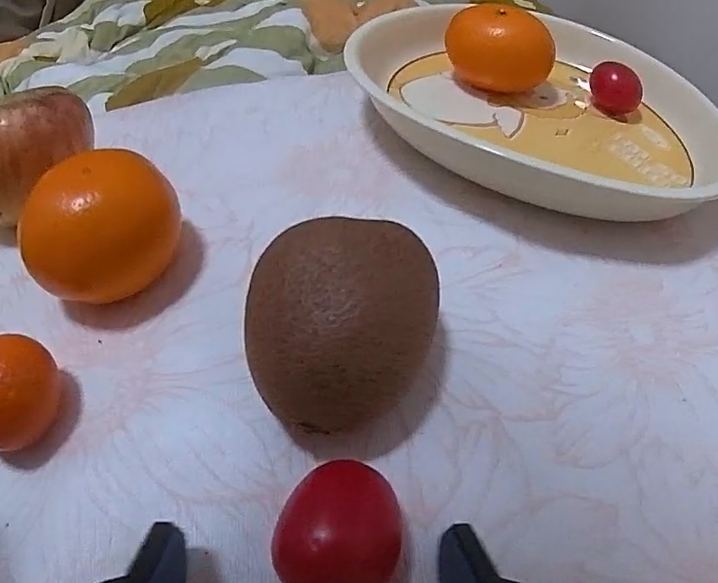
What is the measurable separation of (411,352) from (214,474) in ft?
0.208

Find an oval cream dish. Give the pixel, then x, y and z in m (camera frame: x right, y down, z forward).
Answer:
(551, 186), at (0.068, -0.040, 0.173)

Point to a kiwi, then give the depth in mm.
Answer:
(343, 325), 122 mm

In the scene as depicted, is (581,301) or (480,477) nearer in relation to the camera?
(480,477)

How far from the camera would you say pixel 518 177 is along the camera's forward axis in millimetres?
177

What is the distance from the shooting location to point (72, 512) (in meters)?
0.122

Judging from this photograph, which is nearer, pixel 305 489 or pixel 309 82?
pixel 305 489

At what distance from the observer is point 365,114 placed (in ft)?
0.833

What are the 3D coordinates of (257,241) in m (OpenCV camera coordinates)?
(-0.038, -0.020, 0.192)

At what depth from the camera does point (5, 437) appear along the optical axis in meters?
0.120

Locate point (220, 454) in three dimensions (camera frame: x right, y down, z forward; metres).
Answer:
(-0.039, 0.045, 0.135)

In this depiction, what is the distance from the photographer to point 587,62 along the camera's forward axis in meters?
0.289

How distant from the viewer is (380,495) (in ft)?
0.357

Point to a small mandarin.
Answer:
(6, 392)

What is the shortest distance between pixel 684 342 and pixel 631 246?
48 mm

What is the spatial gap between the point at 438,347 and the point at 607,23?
1104 millimetres

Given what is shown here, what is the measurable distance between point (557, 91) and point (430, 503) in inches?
9.78

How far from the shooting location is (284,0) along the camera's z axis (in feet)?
2.913

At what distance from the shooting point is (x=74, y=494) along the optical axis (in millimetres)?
126

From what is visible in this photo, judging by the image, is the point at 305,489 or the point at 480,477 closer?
the point at 305,489

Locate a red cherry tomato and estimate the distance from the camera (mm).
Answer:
[337,532], 100 mm
